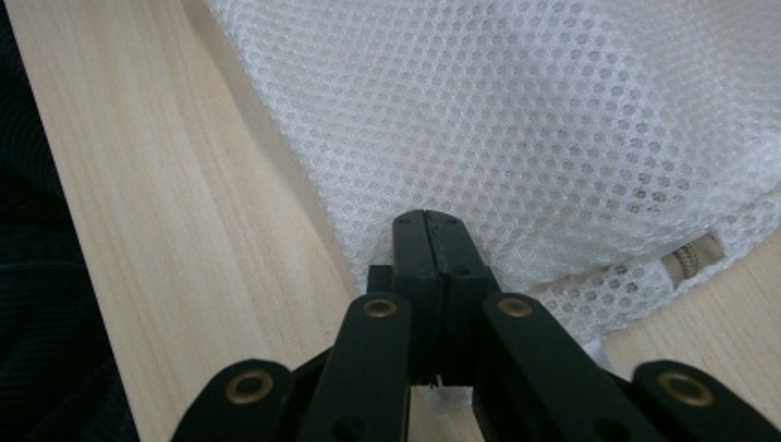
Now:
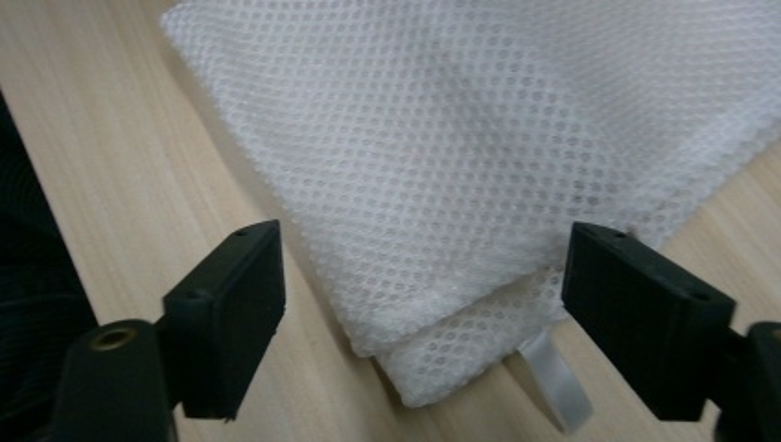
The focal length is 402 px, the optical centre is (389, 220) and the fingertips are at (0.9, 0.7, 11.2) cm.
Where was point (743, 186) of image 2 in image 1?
out of view
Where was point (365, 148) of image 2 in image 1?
[404, 119]
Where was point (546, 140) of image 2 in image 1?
[610, 125]
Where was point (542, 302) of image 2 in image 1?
[598, 308]
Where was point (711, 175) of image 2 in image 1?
out of view
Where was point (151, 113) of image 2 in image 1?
[169, 67]
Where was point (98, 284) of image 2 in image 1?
[97, 249]
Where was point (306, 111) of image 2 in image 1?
[340, 73]
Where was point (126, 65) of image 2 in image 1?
[146, 14]
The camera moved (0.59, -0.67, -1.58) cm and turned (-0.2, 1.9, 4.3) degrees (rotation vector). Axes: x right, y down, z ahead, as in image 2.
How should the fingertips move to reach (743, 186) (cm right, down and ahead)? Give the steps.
In image 1: out of view, so can't triangulate
Depth ~ 13.0 cm
Right of the camera ~ 11.6 cm
Down from the camera ~ -1.1 cm
From the fingertips = (right, down, depth) - fingertips = (11.6, -1.1, 13.0) - (0.9, 0.7, 11.2) = (10.7, -1.8, 1.8) cm
Is that point where the fingertips would close? no
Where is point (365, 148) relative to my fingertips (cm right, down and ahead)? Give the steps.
In image 1: (404, 119)
Lens distortion: small
Without the rotation = (404, 119) rotated by (0.2, -1.9, -4.3) degrees = (383, 117)
Parallax in y = 117 - 148 = -31 px
Pixels from centre = 117 - 220 = -103 px
Depth = (focal length * move down - pixels from centre * move ahead) / parallax = (402 * (-0.67) - (-103) * (-1.58)) / (-31) = (-269.34 - 162.74) / (-31) = -432.08 / (-31) = 13.9 cm
Right of the camera = (x - centre x) * depth / focal length = (365 - 389) * 13.9 / 402 = -0.8 cm
Down from the camera = (y - centre y) * depth / focal length = (148 - 220) * 13.9 / 402 = -2.5 cm
From the fingertips = (right, down, depth) - fingertips = (-0.8, -2.5, 13.9) - (0.9, 0.7, 11.2) = (-1.7, -3.2, 2.7) cm
Is that point where the fingertips would close? no
